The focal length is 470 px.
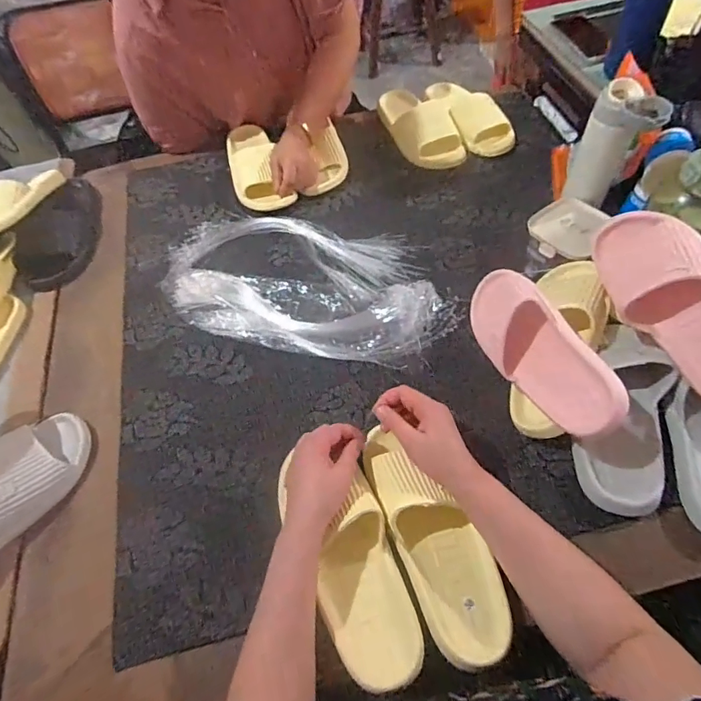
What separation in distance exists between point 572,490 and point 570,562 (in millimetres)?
114

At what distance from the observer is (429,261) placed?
773 mm

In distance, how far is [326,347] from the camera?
69.0 centimetres

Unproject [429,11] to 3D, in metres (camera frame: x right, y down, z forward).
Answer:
(0.388, -1.661, 2.295)

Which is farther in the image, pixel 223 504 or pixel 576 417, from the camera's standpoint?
pixel 223 504

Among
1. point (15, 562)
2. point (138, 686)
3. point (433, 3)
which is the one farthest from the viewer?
point (433, 3)

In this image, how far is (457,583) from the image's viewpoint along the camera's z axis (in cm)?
49.3

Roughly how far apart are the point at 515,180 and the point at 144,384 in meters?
0.726

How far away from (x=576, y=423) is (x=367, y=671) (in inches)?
13.10

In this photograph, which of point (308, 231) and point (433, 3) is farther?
point (433, 3)

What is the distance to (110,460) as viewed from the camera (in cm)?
62.1

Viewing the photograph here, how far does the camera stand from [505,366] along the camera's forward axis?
0.583m

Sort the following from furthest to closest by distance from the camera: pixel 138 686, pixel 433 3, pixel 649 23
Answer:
pixel 433 3
pixel 649 23
pixel 138 686

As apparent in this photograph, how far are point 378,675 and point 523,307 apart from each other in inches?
16.39

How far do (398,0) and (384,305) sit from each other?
229.7 centimetres

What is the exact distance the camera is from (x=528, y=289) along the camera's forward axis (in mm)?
580

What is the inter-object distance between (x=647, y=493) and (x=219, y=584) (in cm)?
49.2

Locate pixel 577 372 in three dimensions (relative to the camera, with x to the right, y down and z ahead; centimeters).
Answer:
(25.1, 2.4, 51.9)

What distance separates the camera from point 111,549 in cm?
56.3

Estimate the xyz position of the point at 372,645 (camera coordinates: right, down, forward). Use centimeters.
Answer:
(2.2, 29.6, 47.1)

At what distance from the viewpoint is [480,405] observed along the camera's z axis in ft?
2.046

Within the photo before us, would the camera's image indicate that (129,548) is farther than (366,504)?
Yes

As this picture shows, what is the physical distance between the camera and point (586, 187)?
2.310 feet
